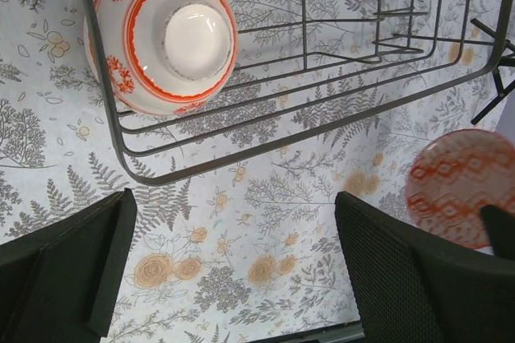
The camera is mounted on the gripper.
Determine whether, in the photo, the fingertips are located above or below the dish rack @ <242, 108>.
In the photo, the fingertips are below the dish rack @ <242, 108>.
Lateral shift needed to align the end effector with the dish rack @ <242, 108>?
That's 0.6 centimeters right.
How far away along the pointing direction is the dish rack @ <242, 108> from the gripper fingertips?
Still 17.8 centimeters.
